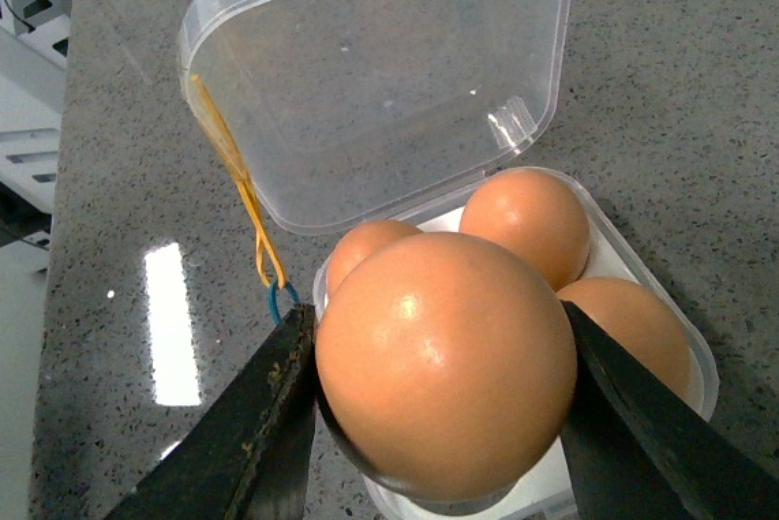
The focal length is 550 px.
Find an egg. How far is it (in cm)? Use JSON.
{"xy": [448, 352], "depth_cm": 7.3}
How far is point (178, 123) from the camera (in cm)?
33.4
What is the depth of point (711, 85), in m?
0.25
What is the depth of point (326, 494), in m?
0.18
